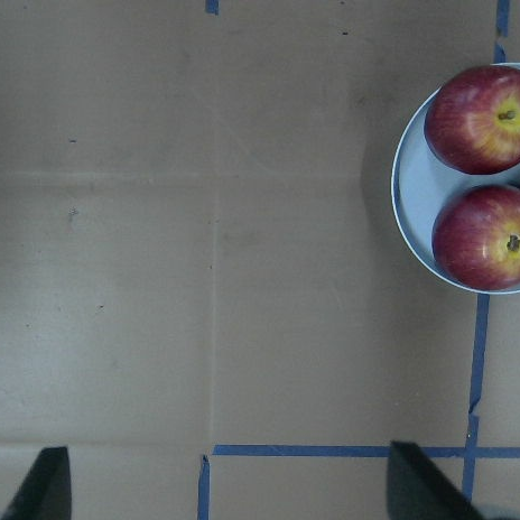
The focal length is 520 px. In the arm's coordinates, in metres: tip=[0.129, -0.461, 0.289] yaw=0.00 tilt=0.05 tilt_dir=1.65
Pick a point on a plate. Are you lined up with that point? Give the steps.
Plate: pixel (409, 191)
Going straight down, the gripper lands at: (205, 319)
Offset right in the picture ≈ 0.171 m
Offset up in the picture ≈ 0.105 m
Picture right, in the arm's axes = (cos(yaw), sin(yaw)) = (cos(0.00), sin(0.00)) = (1.000, 0.000)
Picture up, in the arm's axes = (-sin(yaw), cos(yaw)) = (0.000, 1.000)
Move = offset right × picture right + offset up × picture up = 0.171 × (1.000, 0.000) + 0.105 × (0.000, 1.000) = (0.171, 0.105) m
Goal = tip + move = (0.129, -0.461) + (0.171, 0.105) = (0.300, -0.356) m
Distance to move = √(0.171² + 0.105²) = 0.201 m
Lined up (within 0.02 m)? 0.201 ≥ 0.02, so no
